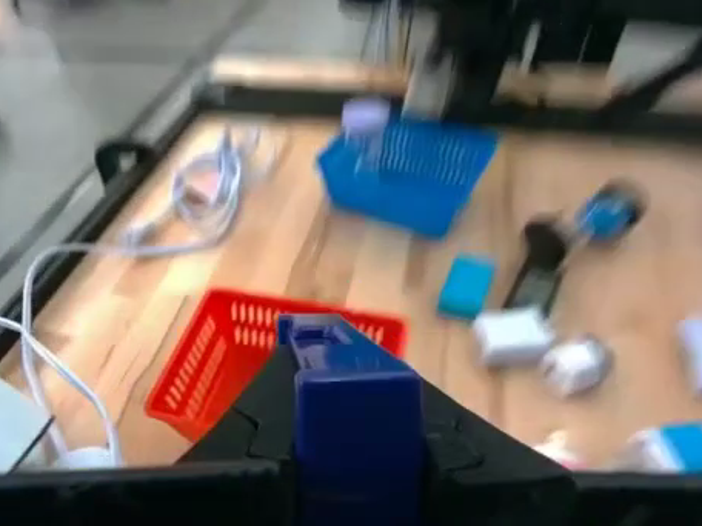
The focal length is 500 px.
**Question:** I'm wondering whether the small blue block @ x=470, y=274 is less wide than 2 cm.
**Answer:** nope

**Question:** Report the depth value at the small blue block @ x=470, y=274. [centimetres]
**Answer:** 42.6 cm

